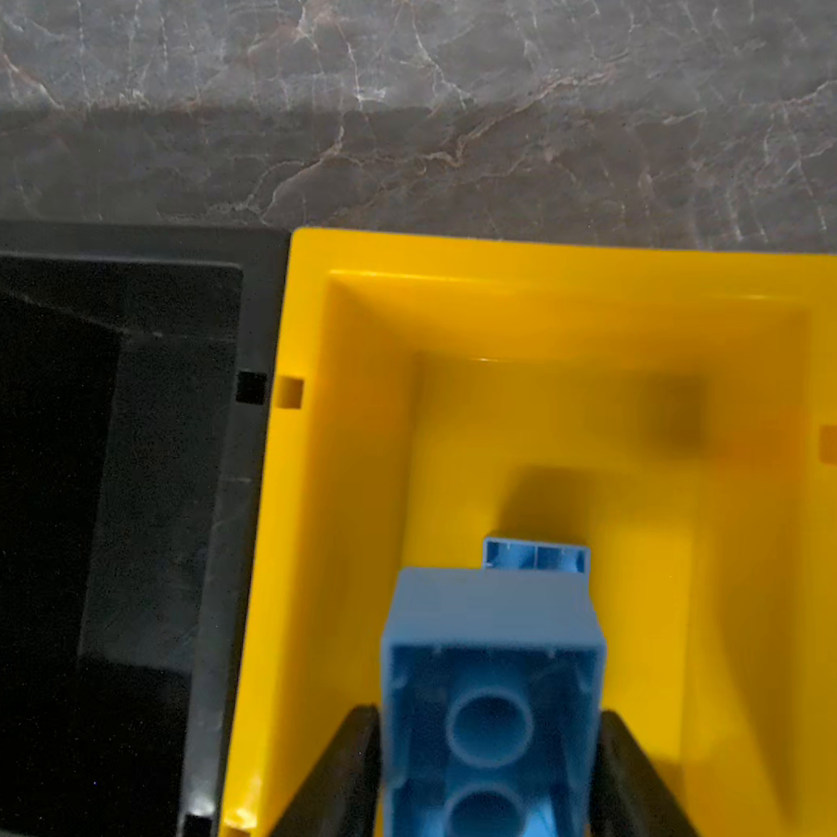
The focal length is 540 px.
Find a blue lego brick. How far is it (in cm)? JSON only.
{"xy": [494, 640], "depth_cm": 7.3}
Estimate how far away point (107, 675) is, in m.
0.200
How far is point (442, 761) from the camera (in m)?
0.077
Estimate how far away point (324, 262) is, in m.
0.119
